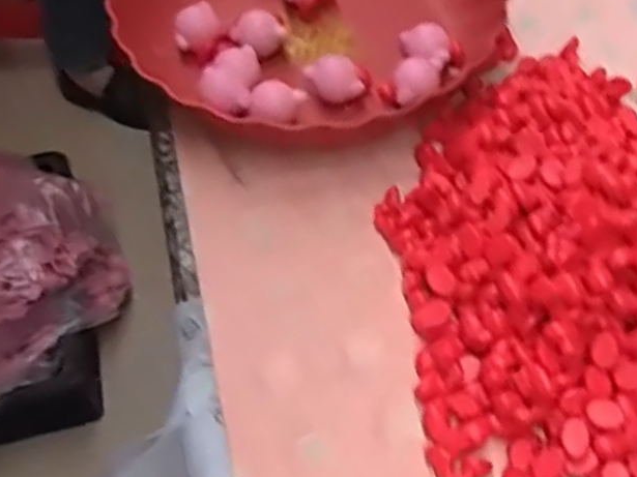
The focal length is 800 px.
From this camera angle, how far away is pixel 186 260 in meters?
0.45

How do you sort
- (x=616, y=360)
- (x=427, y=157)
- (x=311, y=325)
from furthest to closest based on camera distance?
(x=427, y=157)
(x=311, y=325)
(x=616, y=360)

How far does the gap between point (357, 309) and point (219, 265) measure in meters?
0.09

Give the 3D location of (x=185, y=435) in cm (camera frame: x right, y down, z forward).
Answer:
(-6.3, 9.5, 40.0)

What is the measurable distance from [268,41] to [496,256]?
220 mm

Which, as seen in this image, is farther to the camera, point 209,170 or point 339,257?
point 209,170

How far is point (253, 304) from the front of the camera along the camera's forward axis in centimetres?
43.8

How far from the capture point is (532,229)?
39.9 centimetres

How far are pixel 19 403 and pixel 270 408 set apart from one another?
31.67 inches

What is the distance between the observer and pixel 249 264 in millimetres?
461

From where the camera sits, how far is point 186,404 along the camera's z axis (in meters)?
0.41

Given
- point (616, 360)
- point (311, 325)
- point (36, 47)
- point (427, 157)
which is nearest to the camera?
point (616, 360)

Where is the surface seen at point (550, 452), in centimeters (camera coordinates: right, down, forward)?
(10.6, 9.8, 35.8)

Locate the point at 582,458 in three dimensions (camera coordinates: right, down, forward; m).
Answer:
(0.122, 0.102, 0.358)

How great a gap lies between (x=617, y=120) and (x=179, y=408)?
0.30 metres

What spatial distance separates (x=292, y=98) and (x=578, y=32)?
208 millimetres

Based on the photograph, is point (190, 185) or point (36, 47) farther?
point (36, 47)

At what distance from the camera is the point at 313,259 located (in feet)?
1.50

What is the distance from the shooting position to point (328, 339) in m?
0.41

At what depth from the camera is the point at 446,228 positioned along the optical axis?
1.393 feet

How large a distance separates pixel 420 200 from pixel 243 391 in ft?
0.46

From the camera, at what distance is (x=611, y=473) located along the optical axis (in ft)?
1.17
